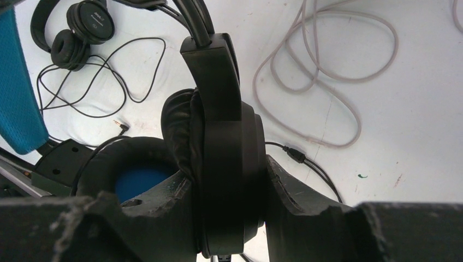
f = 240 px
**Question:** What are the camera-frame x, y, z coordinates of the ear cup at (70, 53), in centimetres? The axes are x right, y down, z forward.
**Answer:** [-27.6, -13.2, 39.2]

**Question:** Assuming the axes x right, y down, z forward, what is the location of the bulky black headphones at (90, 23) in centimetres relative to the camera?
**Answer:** [-23.9, -18.1, 38.9]

